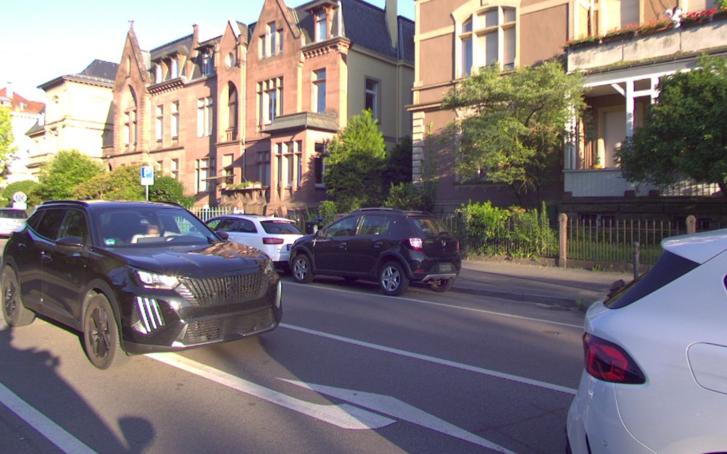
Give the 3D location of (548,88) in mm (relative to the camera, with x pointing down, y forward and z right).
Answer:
(-3874, 14964, 5306)

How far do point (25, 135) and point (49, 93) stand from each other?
1413 centimetres

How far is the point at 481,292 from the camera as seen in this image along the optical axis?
34.8 ft

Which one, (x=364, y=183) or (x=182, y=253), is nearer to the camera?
(x=182, y=253)

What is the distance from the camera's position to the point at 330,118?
1080 inches

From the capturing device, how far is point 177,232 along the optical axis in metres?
6.64

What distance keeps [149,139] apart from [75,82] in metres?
16.4

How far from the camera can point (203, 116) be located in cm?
3681

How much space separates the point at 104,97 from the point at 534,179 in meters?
49.4

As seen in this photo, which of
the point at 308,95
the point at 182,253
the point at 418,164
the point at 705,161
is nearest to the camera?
the point at 182,253

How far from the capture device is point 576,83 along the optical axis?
13866 mm

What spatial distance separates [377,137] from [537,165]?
9.45m

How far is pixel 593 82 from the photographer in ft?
55.2

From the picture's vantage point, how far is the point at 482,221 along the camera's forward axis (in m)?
15.2

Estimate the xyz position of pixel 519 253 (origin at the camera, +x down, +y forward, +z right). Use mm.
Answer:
(693, 14436, 4244)

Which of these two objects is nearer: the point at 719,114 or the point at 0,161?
the point at 719,114

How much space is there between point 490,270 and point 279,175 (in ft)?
54.2

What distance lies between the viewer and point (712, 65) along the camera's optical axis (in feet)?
40.8

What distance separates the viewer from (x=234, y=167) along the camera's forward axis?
32.5 meters

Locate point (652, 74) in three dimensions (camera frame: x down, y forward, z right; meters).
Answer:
(-4.48, 15.69, 8.73)

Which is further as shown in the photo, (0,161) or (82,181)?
(0,161)

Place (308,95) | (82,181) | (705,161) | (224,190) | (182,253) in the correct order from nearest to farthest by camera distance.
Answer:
(182,253), (705,161), (308,95), (224,190), (82,181)

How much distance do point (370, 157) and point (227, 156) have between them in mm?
12813
